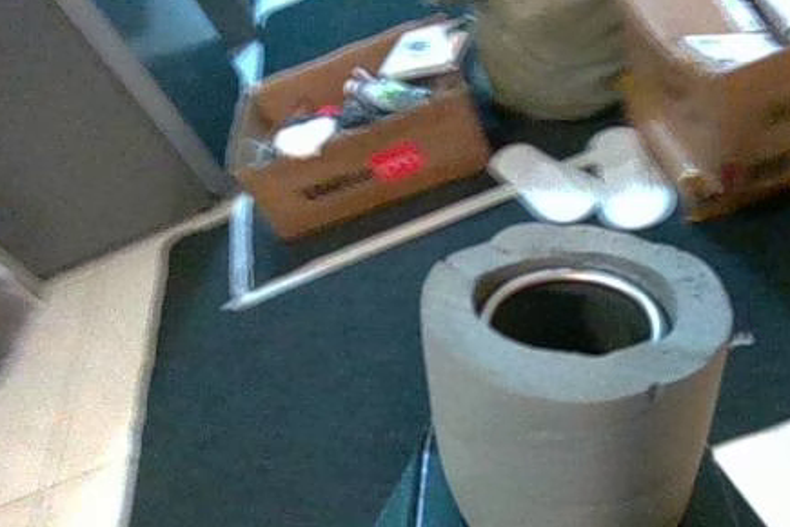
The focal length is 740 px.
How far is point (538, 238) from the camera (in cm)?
7.6
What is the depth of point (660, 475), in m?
0.065
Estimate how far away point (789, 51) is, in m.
0.856
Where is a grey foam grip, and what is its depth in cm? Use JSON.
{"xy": [571, 451], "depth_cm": 6.1}
